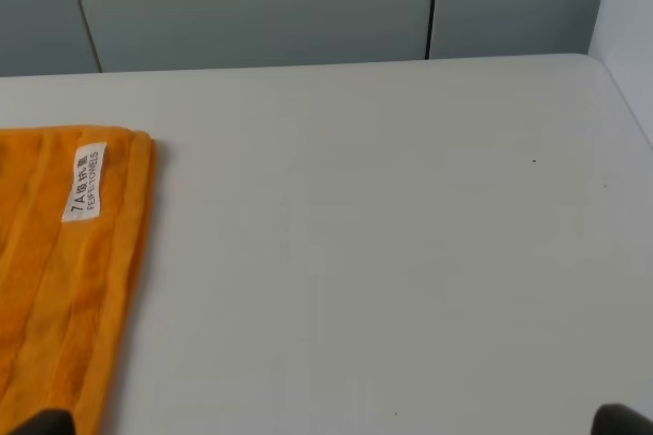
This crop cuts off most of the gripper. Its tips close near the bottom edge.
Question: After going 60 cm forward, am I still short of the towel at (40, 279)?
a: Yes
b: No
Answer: b

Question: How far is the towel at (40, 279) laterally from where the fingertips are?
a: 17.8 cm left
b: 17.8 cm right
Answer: a

